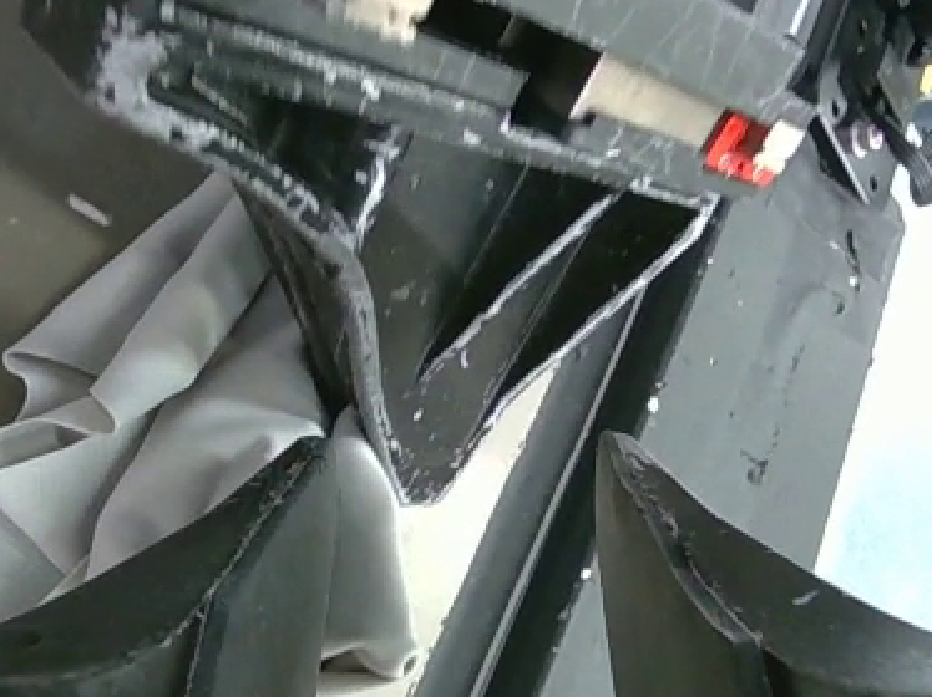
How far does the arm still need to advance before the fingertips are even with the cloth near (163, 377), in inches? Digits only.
0.5
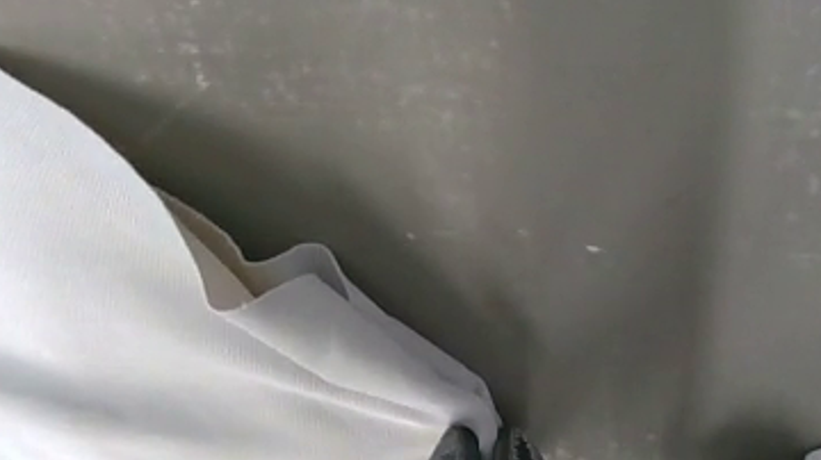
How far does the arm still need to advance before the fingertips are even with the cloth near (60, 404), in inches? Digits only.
0.5
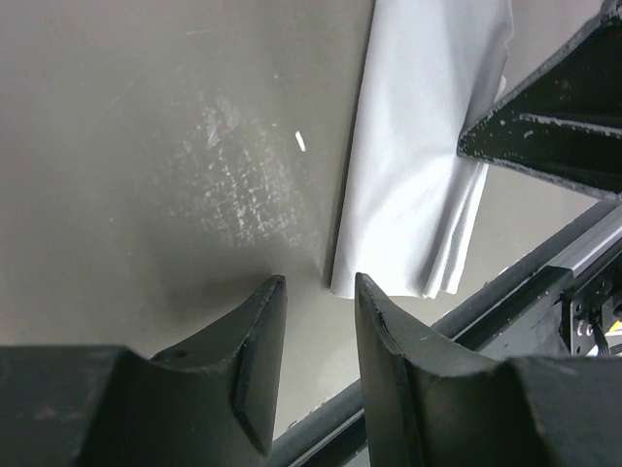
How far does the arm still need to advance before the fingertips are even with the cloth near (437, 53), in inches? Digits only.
3.8
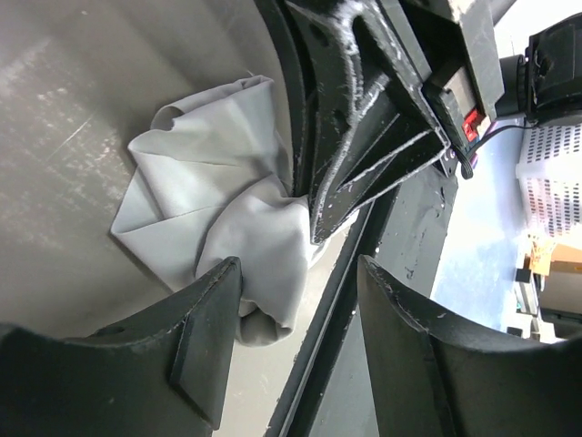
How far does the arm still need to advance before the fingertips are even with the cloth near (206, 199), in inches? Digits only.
0.9
